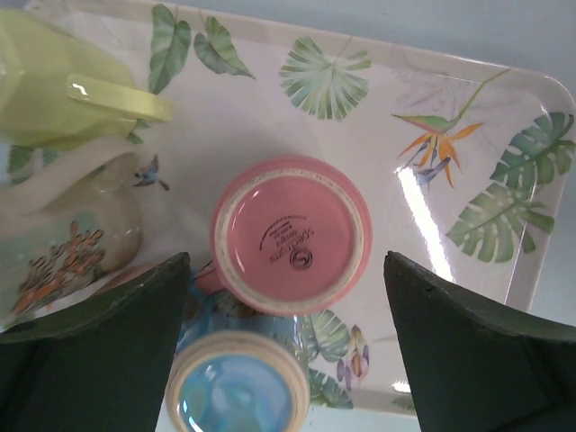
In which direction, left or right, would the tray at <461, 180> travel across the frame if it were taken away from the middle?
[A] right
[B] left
A
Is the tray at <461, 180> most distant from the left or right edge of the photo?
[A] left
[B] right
A
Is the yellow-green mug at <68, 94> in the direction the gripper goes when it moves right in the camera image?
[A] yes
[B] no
B
